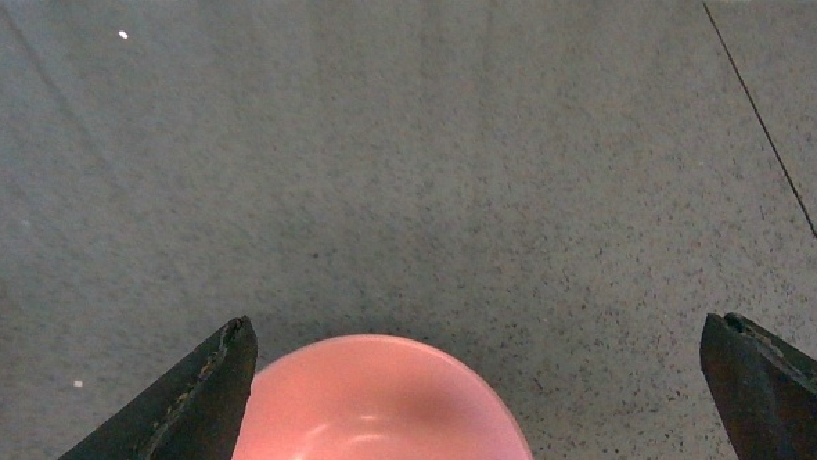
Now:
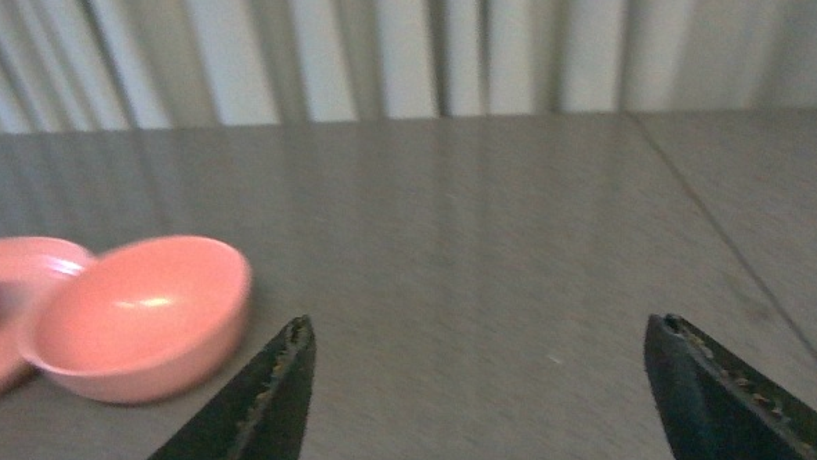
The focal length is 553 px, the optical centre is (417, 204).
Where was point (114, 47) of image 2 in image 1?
out of view
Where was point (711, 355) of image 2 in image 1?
on the gripper
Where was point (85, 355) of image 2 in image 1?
out of view
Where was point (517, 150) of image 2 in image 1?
[531, 67]
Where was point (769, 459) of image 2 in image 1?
on the gripper
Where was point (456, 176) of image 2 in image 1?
[439, 116]
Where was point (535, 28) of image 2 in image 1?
out of view
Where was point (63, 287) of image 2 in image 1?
out of view
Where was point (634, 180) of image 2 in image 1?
[699, 139]
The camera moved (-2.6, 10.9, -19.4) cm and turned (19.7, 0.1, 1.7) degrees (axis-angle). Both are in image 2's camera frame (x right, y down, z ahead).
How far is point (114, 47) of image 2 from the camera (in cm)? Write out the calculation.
Same point in image 1: out of view, so can't triangulate
Estimated depth ≈ 70.1 cm
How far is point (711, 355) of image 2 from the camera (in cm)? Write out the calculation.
Same point in image 1: it moves with the camera, so can't triangulate
Estimated depth ≈ 8.4 cm
